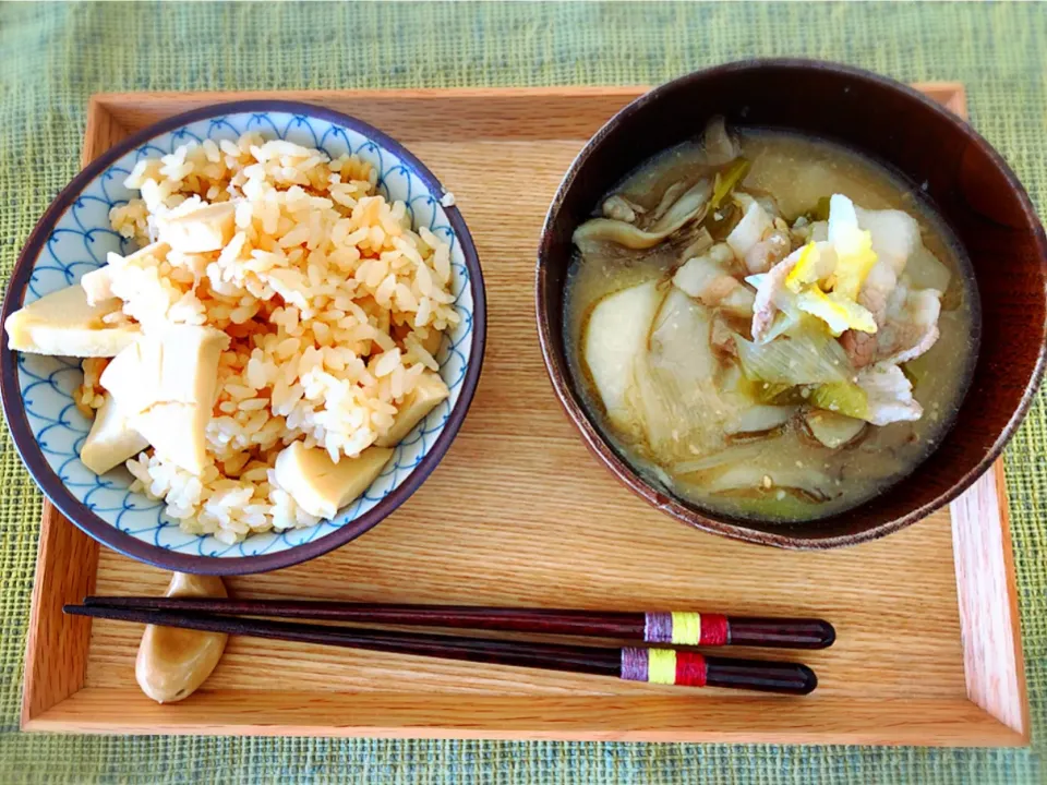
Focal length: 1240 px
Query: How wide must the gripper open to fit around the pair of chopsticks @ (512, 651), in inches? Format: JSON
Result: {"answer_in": 0.6}
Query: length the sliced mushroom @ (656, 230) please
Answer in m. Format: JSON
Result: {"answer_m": 0.040}
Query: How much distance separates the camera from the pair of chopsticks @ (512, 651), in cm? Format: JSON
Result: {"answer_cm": 36.1}
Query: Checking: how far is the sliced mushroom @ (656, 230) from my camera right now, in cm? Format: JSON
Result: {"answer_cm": 35.3}
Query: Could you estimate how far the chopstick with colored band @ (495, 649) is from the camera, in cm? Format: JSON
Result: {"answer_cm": 36.2}
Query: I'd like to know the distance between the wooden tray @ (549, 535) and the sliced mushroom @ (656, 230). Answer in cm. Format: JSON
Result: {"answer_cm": 9.8}
